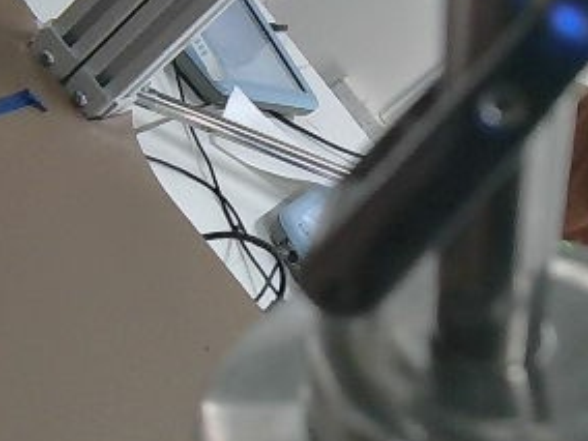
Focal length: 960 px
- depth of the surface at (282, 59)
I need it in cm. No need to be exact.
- 116 centimetres
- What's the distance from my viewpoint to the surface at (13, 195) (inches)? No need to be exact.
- 21 inches
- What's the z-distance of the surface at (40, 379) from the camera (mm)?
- 465 millimetres
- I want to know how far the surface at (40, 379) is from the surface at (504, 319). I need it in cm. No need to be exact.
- 37 centimetres
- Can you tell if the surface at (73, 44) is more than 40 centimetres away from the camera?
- yes
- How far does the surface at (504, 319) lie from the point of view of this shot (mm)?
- 131 millimetres
